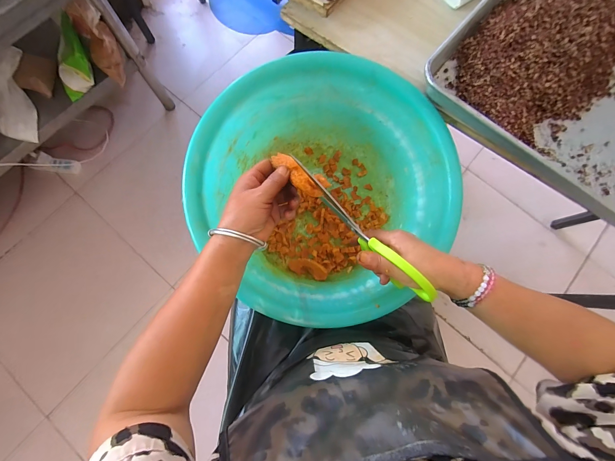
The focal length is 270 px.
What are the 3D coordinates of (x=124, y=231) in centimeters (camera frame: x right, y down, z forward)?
(-79.8, 0.2, 117.8)

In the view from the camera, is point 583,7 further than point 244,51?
No

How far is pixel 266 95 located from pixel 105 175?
108.1 cm

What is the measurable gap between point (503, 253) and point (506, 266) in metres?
0.060

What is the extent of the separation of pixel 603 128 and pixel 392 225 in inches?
14.13

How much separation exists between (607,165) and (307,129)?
502 mm

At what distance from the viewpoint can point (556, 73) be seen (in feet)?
1.372

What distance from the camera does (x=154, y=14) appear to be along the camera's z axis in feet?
4.293

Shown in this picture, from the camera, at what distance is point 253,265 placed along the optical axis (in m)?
0.487

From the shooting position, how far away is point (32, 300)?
3.694ft

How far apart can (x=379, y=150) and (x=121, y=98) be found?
47.54 inches

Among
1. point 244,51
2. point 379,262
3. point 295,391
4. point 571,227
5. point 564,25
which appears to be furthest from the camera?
point 244,51

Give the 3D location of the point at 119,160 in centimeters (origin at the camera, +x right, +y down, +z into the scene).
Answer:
(-82.5, -30.7, 118.4)

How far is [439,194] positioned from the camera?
0.450 meters

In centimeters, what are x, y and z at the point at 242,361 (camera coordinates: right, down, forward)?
(-11.0, 22.2, 45.8)

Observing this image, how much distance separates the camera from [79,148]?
1184 mm

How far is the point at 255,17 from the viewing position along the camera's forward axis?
133.4 centimetres

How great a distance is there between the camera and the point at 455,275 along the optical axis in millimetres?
306

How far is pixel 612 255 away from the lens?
3.748 feet

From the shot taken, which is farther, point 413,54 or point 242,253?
point 413,54

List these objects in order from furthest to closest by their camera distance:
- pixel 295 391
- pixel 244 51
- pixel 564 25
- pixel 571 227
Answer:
1. pixel 244 51
2. pixel 571 227
3. pixel 564 25
4. pixel 295 391

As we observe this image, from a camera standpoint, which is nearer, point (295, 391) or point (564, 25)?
point (295, 391)

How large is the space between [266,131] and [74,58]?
0.734 m
